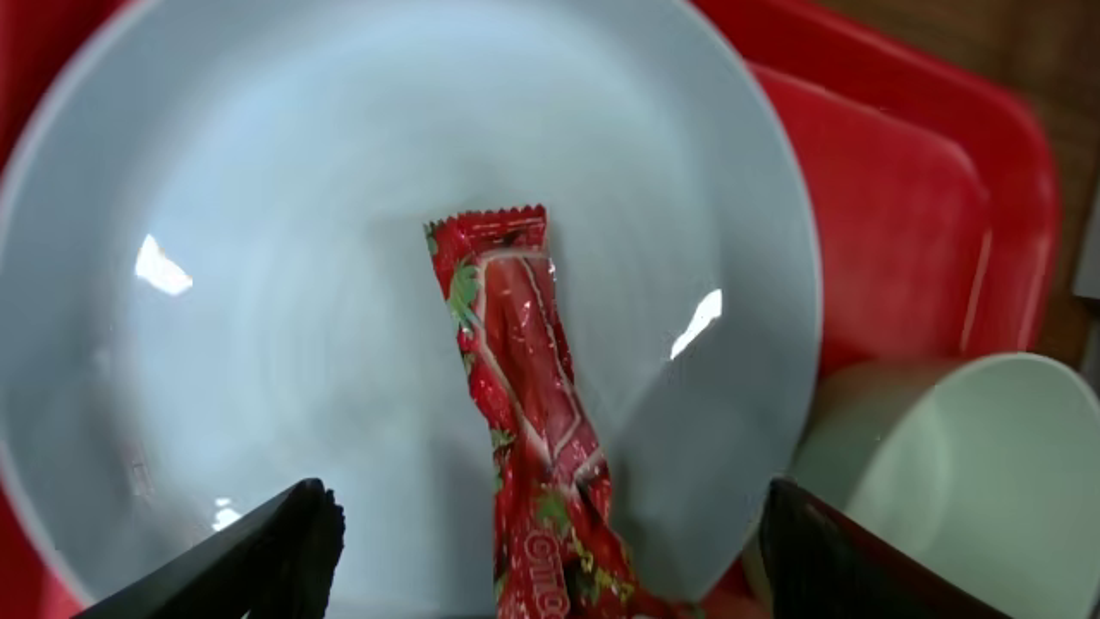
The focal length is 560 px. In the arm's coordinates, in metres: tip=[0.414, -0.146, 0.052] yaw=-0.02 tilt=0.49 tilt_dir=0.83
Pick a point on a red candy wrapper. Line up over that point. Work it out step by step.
Red candy wrapper: pixel (523, 372)
Spot straight below the gripper: (497, 443)
Gap right in the image ≈ 0.006 m
Gap up in the image ≈ 0.016 m
Image right, in the arm's axes = (cos(yaw), sin(yaw)) = (cos(-0.02), sin(-0.02)) = (1.000, -0.020)
Image up, in the arm's axes = (-sin(yaw), cos(yaw)) = (0.020, 1.000)
Move = gap right × image right + gap up × image up = 0.006 × (1.000, -0.020) + 0.016 × (0.020, 1.000) = (0.006, 0.016) m
New position = tip + move = (0.414, -0.146) + (0.006, 0.016) = (0.420, -0.130) m
Distance to move = √(0.006² + 0.016²) = 0.017 m
Lined up before moving (within 0.02 m)? 0.017 < 0.02, so yes
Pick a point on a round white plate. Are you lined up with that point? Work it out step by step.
Round white plate: pixel (258, 310)
Spot straight below the gripper: (497, 443)
Gap right in the image ≈ -0.052 m
Gap up in the image ≈ 0.030 m
Image right, in the arm's axes = (cos(yaw), sin(yaw)) = (cos(-0.02), sin(-0.02)) = (1.000, -0.020)
Image up, in the arm's axes = (-sin(yaw), cos(yaw)) = (0.020, 1.000)
Move = gap right × image right + gap up × image up = -0.052 × (1.000, -0.020) + 0.030 × (0.020, 1.000) = (-0.051, 0.031) m
New position = tip + move = (0.414, -0.146) + (-0.051, 0.031) = (0.363, -0.115) m
Distance to move = √((-0.051)² + 0.031²) = 0.060 m
Lined up (within 0.02 m)? 0.060 ≥ 0.02, so no
